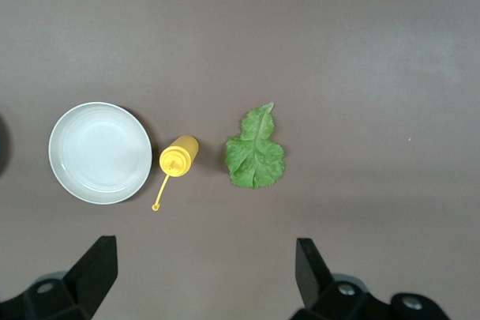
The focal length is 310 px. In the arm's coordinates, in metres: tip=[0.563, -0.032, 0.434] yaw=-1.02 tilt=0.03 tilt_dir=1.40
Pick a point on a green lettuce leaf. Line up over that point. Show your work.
Green lettuce leaf: at (254, 158)
Where the gripper would land: (226, 143)
Offset right in the image ~ 0.054 m
Offset up in the image ~ -0.029 m
Image right, in the arm's axes = (cos(yaw), sin(yaw)) = (cos(-1.02), sin(-1.02)) = (0.523, -0.852)
Image up, in the arm's axes = (-sin(yaw), cos(yaw)) = (0.852, 0.523)
Move = offset right * image right + offset up * image up = 0.054 * (0.523, -0.852) + (-0.029) * (0.852, 0.523) = (0.004, -0.061) m
New position = tip + move = (0.563, -0.032) + (0.004, -0.061) = (0.567, -0.093) m
Length of the move = sqrt(0.004**2 + (-0.061)**2) = 0.061 m
Lined up before the move (within 0.02 m)? 0.061 >= 0.02, so no
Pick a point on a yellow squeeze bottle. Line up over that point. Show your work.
Yellow squeeze bottle: at (177, 158)
Where the gripper would land: (226, 143)
Offset right in the image ~ -0.069 m
Offset up in the image ~ -0.003 m
Image right, in the arm's axes = (cos(yaw), sin(yaw)) = (cos(-1.02), sin(-1.02)) = (0.523, -0.852)
Image up, in the arm's axes = (-sin(yaw), cos(yaw)) = (0.852, 0.523)
Move = offset right * image right + offset up * image up = -0.069 * (0.523, -0.852) + (-0.003) * (0.852, 0.523) = (-0.039, 0.057) m
New position = tip + move = (0.563, -0.032) + (-0.039, 0.057) = (0.524, 0.025) m
Length of the move = sqrt((-0.039)**2 + 0.057**2) = 0.069 m
Lined up before the move (within 0.02 m)? 0.069 >= 0.02, so no
